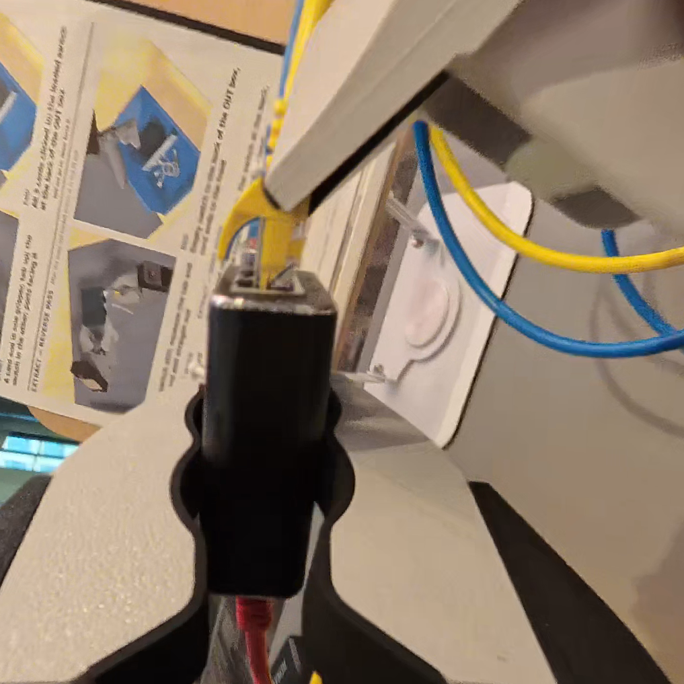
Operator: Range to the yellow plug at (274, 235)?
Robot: 92 mm.
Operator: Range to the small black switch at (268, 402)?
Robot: 90 mm.
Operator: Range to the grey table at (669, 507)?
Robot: 300 mm.
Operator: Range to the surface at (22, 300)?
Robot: 387 mm.
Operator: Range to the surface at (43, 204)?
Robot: 384 mm.
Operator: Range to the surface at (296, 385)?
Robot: 90 mm.
